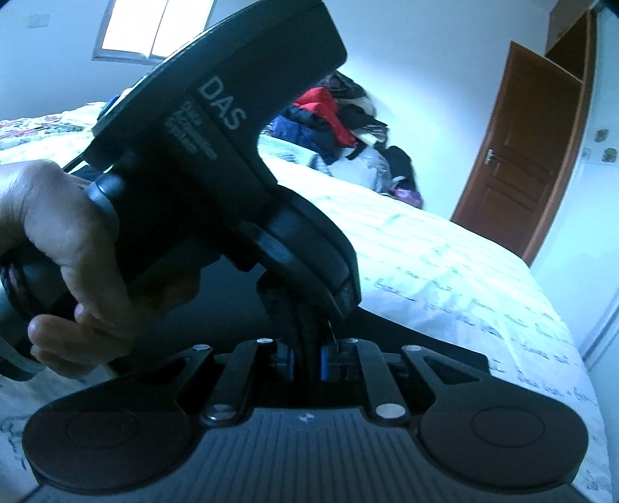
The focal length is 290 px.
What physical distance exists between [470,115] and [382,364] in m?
2.449

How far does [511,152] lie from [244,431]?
2456 millimetres

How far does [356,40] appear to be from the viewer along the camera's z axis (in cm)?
191.8

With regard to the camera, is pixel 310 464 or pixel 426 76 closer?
pixel 310 464

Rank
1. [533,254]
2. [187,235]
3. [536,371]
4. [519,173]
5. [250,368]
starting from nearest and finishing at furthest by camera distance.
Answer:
[250,368], [187,235], [536,371], [533,254], [519,173]

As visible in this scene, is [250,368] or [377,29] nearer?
[250,368]

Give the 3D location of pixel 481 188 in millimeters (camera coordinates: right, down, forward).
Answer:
(1336, -586, 1936)

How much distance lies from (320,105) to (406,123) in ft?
2.502

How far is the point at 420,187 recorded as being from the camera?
2214 millimetres

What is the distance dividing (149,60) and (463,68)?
9.539 feet

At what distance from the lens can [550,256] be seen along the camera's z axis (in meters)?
0.930

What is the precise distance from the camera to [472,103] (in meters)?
1.772

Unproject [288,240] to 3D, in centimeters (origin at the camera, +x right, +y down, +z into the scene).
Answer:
(-0.8, -0.8, 10.3)

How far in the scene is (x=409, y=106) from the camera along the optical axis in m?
1.995

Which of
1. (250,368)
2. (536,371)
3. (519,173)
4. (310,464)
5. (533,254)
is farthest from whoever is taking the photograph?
(519,173)

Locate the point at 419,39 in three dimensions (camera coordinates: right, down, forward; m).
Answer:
(0.889, -1.844, 1.721)

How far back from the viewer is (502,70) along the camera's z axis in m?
1.548

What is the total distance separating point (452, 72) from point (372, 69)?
0.673m

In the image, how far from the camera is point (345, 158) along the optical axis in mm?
2022

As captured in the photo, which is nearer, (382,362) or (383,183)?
(382,362)

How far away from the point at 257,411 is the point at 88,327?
94 millimetres

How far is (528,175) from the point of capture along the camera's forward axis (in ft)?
5.643

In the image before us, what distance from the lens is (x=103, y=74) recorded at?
5.535ft
